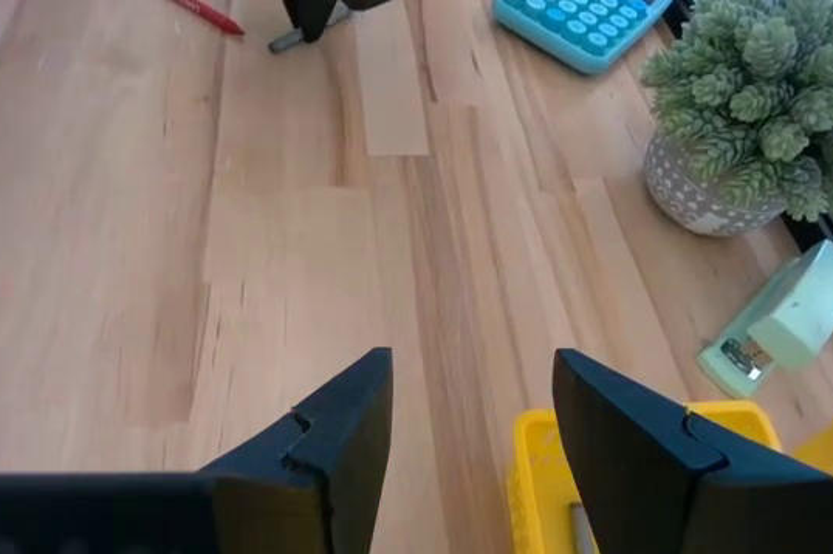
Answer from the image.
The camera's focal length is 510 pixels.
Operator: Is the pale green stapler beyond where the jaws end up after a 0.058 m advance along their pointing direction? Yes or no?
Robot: Yes
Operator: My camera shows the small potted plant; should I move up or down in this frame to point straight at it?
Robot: Shift up.
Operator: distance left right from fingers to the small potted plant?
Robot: Roughly 0.165 m to the right.
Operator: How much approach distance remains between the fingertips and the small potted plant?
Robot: Close to 0.165 m.
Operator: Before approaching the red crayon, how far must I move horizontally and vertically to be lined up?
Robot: Needs 0.159 m to the left and 0.099 m up to point at the red crayon.
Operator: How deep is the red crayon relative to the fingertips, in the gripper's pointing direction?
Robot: About 0.309 m, forward only.
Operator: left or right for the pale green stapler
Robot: Going by the photo, right.
